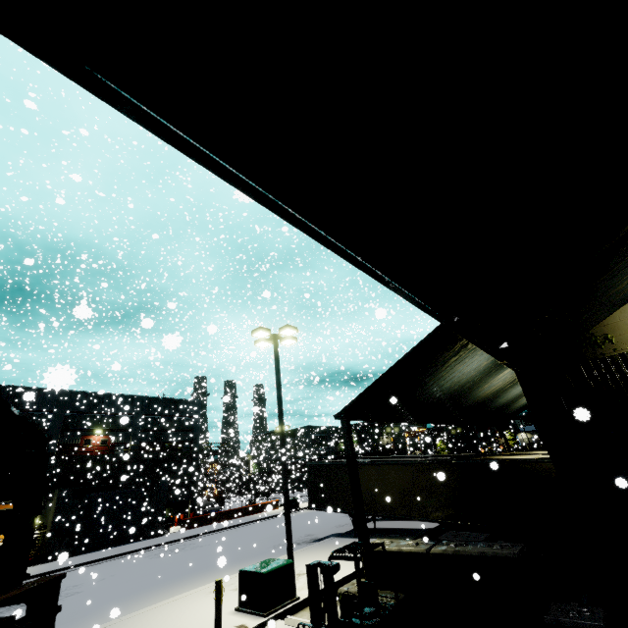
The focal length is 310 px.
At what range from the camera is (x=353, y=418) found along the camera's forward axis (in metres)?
11.8

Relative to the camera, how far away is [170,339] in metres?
2.60

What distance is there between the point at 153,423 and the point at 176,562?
2439cm

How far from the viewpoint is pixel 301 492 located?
69125 mm

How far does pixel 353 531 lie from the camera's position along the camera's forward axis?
20078mm

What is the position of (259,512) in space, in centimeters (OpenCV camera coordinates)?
(-653, 2383, 3766)

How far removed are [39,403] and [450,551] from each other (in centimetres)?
4080

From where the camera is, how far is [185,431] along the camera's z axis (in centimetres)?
4297

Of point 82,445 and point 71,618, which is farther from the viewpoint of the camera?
point 82,445

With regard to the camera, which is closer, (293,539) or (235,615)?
(235,615)

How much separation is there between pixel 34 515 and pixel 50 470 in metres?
39.9

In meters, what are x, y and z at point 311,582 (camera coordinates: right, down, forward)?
(-0.05, 5.25, 6.15)

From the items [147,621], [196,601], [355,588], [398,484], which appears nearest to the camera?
[355,588]

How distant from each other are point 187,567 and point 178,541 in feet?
35.4

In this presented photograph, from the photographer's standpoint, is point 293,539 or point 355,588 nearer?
point 355,588

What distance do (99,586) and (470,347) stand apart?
21729 mm

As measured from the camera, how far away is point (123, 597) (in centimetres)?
1401

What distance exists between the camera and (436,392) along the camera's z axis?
13578 millimetres

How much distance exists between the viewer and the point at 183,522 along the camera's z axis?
31.2 m

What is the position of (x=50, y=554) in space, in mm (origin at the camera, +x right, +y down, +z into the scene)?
(-19810, 18113, 23609)

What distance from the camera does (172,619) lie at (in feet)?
33.2

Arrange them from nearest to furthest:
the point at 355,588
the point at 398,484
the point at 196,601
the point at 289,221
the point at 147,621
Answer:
1. the point at 289,221
2. the point at 355,588
3. the point at 147,621
4. the point at 196,601
5. the point at 398,484

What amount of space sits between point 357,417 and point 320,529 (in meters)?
17.3
